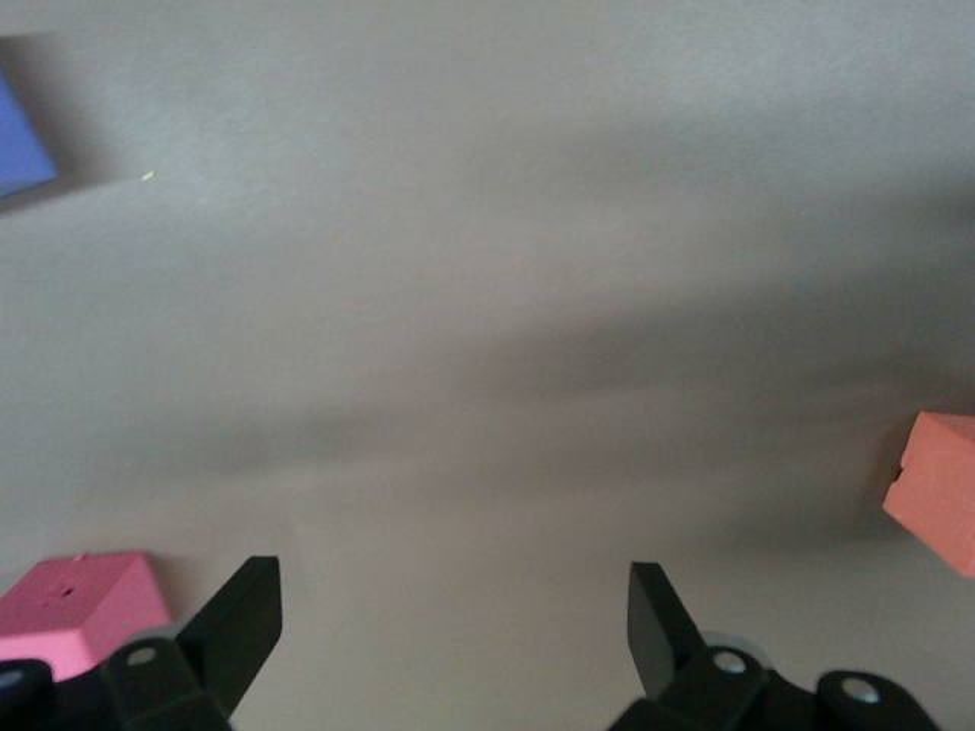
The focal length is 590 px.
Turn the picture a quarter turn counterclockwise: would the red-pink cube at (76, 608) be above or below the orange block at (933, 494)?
Below
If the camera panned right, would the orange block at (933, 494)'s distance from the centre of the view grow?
No
